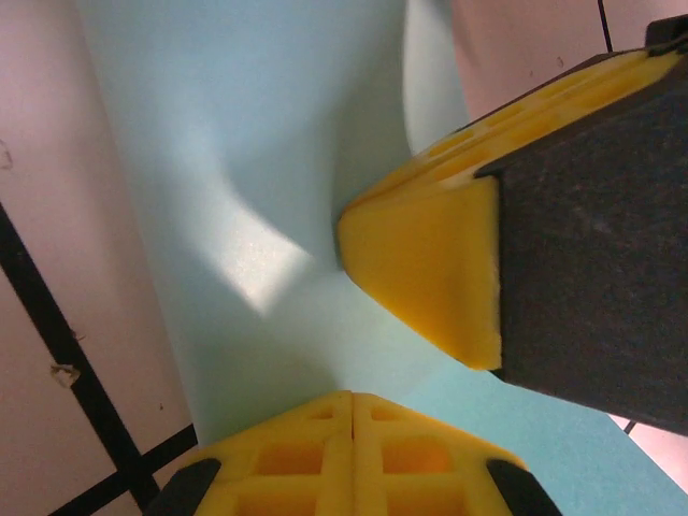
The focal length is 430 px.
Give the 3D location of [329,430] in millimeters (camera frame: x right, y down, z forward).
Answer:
(-2, 30, 74)

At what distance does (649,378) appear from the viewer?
63 mm

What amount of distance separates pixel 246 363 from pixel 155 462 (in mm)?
23

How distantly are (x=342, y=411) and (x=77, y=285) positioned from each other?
0.051 metres

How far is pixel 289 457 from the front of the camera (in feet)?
0.239

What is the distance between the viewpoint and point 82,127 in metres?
0.069

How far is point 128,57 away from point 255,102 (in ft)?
0.075

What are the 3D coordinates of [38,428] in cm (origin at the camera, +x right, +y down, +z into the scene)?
(-4.7, 2.6, 6.5)

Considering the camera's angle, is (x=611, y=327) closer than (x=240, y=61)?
Yes

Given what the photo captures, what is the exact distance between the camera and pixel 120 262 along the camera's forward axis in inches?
2.82

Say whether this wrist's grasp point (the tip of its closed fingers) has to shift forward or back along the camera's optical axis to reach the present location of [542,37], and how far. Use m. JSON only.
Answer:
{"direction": "forward", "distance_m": 0.045}

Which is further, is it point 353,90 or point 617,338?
point 353,90

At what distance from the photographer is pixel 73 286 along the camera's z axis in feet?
0.223

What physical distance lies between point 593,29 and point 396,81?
0.104 meters

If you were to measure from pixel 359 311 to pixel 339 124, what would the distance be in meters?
0.043

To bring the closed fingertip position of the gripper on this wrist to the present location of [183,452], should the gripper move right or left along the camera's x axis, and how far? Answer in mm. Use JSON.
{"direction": "left", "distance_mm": 30}

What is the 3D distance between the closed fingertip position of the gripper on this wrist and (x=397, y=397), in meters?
0.016

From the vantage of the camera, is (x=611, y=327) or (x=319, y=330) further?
(x=319, y=330)

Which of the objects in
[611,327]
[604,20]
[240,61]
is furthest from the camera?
[604,20]

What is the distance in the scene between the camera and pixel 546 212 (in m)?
0.058

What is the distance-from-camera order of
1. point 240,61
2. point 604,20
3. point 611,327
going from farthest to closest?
point 604,20 → point 240,61 → point 611,327

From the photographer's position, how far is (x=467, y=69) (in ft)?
0.389

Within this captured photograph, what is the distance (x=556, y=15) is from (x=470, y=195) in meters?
0.123

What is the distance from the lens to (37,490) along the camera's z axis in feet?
0.214

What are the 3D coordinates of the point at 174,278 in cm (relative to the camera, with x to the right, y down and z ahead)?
(-3.0, 0.3, 7.6)

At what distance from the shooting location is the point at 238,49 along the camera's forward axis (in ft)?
0.270

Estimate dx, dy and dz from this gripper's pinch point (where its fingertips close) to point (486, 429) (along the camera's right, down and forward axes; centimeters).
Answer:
(3.9, 1.4, 2.6)
